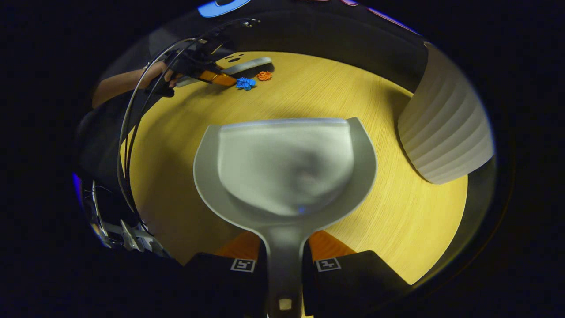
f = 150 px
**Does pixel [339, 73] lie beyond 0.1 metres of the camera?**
yes

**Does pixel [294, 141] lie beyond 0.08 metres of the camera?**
yes

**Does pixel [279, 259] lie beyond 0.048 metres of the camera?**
yes

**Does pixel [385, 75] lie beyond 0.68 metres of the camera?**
no

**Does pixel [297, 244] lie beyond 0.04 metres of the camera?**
yes

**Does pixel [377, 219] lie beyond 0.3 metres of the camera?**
no

